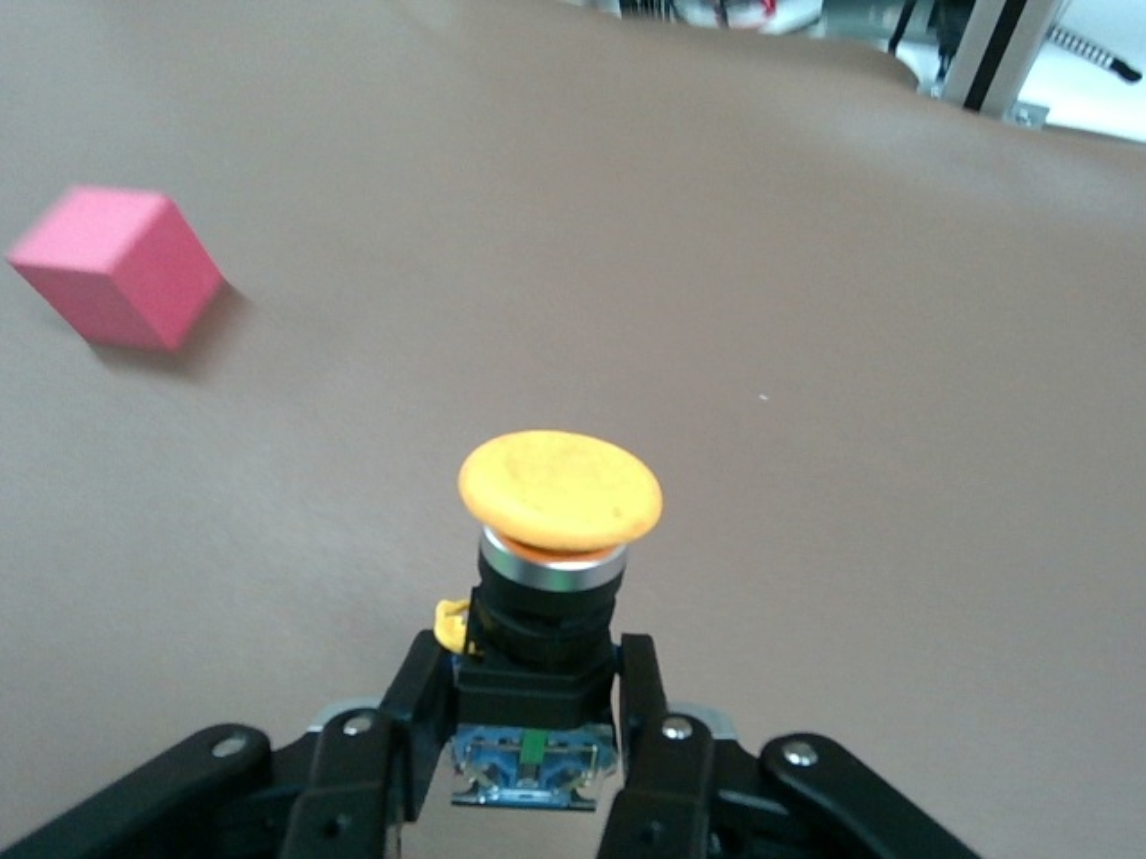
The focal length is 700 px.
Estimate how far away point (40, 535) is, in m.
0.322
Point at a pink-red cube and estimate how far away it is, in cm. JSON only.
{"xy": [113, 258], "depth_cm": 33.7}
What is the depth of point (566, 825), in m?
0.238
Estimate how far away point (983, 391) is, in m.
0.325
